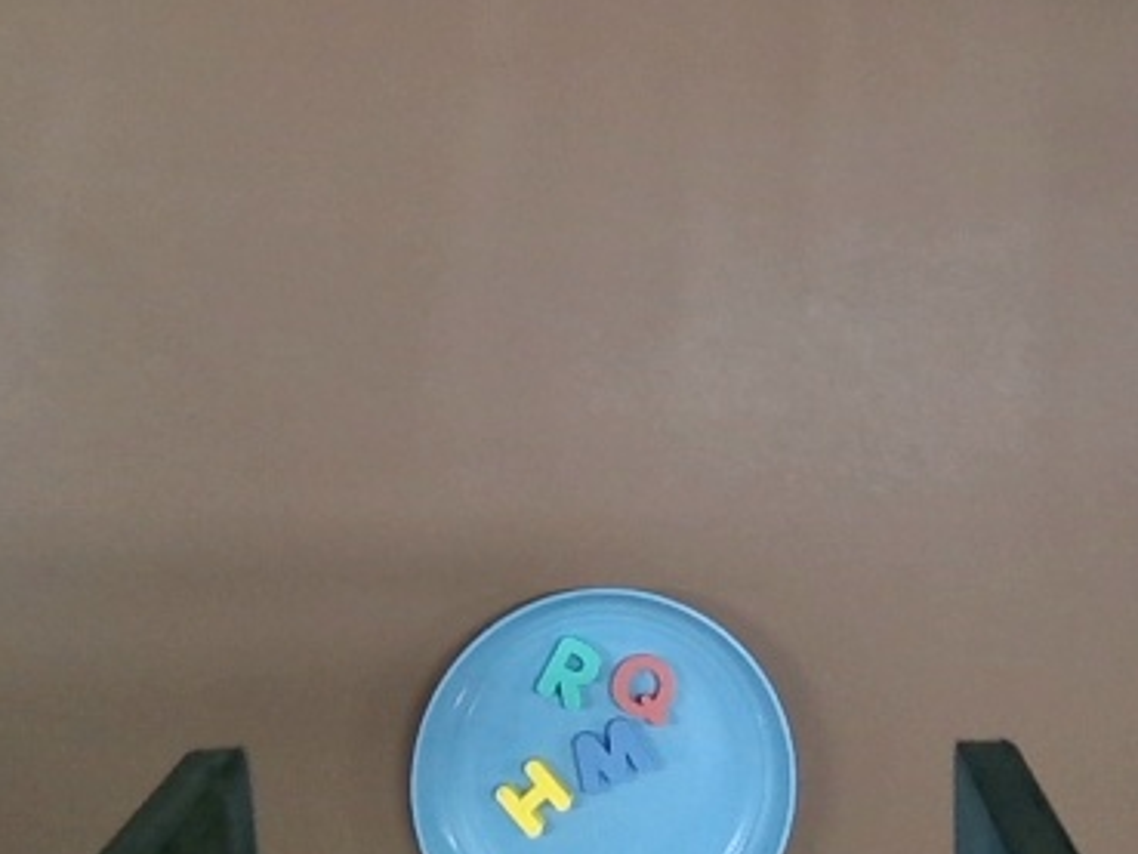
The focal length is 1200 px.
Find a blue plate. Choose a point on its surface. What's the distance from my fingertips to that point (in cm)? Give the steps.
Where the fingertips would meet: pixel (606, 759), depth ≈ 16.4 cm
Blue plate: pixel (667, 753), depth ≈ 63.1 cm
Forward = object depth − fingertip depth = 63.1 − 16.4 = 46.7 cm
Right of the fingertips ≈ 0.2 cm
Down from the fingertips ≈ 16.7 cm
Total distance = √(forward² + right² + down²) = √(46.7² + 0.2² + 16.7²) = 49.6 cm
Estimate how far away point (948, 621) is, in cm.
64.9
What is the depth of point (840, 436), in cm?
65.8
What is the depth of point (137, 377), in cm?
64.7
